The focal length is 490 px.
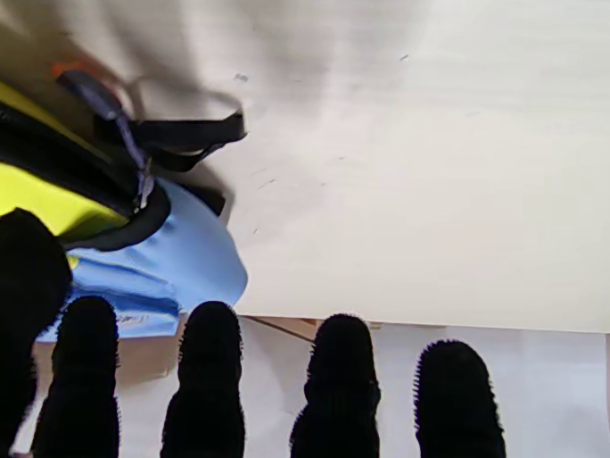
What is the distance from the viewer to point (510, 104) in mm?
193

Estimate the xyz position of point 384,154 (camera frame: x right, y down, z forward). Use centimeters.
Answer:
(3.3, -3.3, 22.4)

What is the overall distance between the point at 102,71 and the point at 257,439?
0.497 metres

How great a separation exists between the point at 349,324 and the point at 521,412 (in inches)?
23.01

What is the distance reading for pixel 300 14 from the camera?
14.6 centimetres

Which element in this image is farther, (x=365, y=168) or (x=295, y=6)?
(x=365, y=168)

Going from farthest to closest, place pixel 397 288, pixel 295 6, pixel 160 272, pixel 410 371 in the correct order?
pixel 410 371 > pixel 397 288 > pixel 160 272 > pixel 295 6

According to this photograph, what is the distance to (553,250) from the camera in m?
0.347

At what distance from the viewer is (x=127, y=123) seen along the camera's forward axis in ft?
0.536

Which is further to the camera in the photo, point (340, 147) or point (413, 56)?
point (340, 147)

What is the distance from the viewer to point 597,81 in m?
0.182

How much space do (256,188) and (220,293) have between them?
6.5cm

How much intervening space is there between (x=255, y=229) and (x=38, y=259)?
23.0cm

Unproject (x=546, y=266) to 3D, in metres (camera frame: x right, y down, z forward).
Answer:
(0.167, 0.027, 0.381)

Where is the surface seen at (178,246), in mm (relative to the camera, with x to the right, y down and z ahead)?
(-51, 7, 190)

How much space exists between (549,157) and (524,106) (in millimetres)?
47

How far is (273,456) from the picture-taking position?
0.558 m

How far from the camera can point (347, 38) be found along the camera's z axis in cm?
15.7

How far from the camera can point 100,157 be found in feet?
0.516

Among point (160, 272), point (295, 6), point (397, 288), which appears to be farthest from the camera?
point (397, 288)

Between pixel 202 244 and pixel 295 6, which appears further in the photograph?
pixel 202 244

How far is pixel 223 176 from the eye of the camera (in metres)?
0.241

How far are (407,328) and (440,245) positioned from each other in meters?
0.355
